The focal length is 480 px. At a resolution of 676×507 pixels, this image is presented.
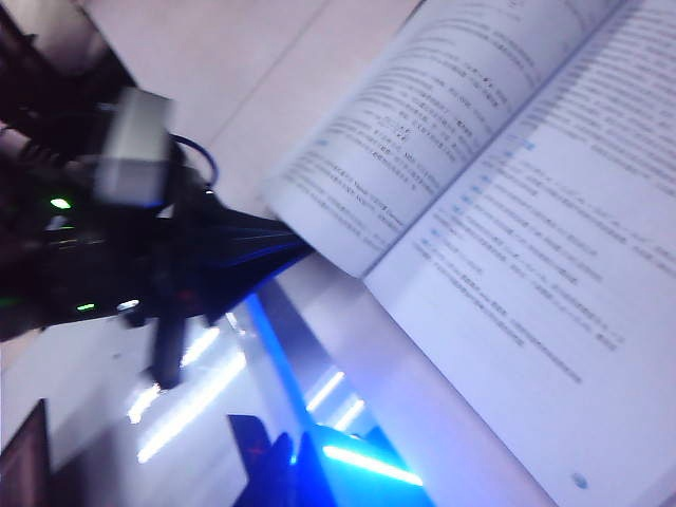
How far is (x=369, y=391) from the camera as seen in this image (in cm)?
29.6

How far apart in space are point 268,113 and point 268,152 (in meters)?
0.052

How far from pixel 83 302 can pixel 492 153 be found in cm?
25.0

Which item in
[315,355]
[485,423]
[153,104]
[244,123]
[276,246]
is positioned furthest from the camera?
[244,123]

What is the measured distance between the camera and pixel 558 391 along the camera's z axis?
0.230 m

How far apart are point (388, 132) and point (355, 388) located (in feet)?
0.529

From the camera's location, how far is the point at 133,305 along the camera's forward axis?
0.269 m

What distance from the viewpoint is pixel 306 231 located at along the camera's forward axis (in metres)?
0.295

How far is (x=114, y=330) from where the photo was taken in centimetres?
49.3

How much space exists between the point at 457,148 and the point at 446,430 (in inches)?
6.39

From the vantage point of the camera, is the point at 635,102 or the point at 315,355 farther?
the point at 315,355

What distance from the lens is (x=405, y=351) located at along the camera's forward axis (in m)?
0.290

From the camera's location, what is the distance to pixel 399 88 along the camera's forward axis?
1.011ft

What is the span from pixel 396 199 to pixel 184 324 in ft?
0.470

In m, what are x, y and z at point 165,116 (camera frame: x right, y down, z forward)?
(-0.081, -0.061, 0.218)

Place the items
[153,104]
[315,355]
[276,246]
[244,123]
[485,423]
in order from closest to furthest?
[153,104], [485,423], [276,246], [315,355], [244,123]

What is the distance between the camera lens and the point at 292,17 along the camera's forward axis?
534mm

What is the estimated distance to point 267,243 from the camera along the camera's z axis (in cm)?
28.0

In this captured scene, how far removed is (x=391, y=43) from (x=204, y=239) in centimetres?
25.6

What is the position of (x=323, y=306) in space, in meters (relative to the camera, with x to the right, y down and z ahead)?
(-0.015, 0.039, 0.342)

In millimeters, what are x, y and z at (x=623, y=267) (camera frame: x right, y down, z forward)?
(135, 8, 233)

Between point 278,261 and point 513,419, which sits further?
point 278,261

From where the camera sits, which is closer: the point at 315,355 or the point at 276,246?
the point at 276,246
